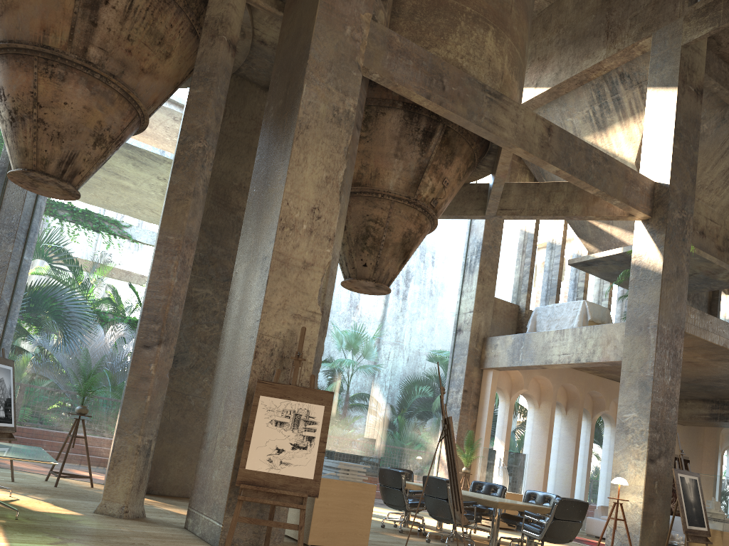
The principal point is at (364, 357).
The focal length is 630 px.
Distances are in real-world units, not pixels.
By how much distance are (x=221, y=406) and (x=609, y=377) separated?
39.4 ft

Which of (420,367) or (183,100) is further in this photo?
(420,367)

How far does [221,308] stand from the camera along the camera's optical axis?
9347 mm

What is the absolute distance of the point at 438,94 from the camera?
27.2 ft

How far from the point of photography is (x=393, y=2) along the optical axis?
8.58 m

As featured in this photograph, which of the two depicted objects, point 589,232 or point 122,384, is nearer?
point 589,232

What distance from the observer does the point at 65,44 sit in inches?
276

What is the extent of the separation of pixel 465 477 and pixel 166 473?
6.96 m

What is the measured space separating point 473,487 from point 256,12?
25.6 feet

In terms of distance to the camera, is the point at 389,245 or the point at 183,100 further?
the point at 183,100

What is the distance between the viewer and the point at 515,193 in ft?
37.6

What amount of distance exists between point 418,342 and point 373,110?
153 ft

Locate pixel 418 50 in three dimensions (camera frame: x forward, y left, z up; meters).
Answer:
(8.15, -0.71, 4.00)

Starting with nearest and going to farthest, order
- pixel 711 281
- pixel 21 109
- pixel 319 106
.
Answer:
pixel 319 106
pixel 21 109
pixel 711 281

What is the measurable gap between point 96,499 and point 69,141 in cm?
429

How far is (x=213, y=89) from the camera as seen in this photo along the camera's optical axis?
723cm

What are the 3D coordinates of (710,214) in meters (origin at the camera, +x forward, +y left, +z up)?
(14.44, -7.99, 3.31)

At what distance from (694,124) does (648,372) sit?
4564 millimetres

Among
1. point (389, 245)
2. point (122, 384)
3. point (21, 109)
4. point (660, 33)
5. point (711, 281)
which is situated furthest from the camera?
point (122, 384)

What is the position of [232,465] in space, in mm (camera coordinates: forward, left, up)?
(5687, 1200, -982)

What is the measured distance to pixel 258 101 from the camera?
9.81 m

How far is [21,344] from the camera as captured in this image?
2032 inches

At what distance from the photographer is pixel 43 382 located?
3871 centimetres
